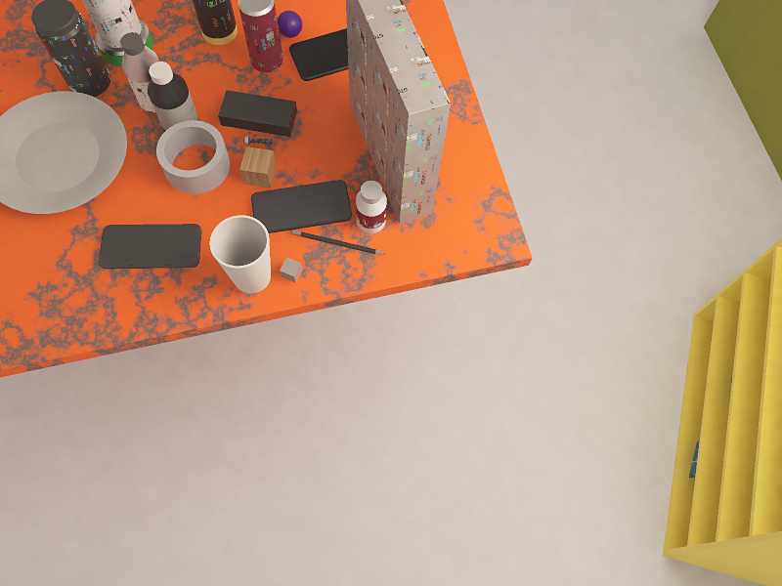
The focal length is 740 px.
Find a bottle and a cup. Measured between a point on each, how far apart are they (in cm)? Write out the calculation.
Bottle: at (170, 96), depth ≈ 105.5 cm
Cup: at (242, 249), depth ≈ 103.6 cm
Gap in the image plane ≈ 24.6 cm
Depth gap = 105.5 - 103.6 = 1.9 cm
Straight-line distance = √(gap in the image plane² + depth gap²) = √(24.6² + 1.9²) = 24.7 cm
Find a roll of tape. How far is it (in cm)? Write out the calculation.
Location: (187, 139)
Edge pixels: (181, 122), (204, 191)
Size in the image = √((204 - 181)² + (191 - 122)²) = 73 px
Actual size ≈ 11.0 cm
Depth = focal length × actual size / size in the image = 740 × 11.0 / 73 = 111.5 cm
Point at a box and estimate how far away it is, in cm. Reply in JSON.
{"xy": [397, 103], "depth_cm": 88.1}
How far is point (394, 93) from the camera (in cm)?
88.0
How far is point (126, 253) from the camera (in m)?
1.058
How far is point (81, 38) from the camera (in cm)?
106.5
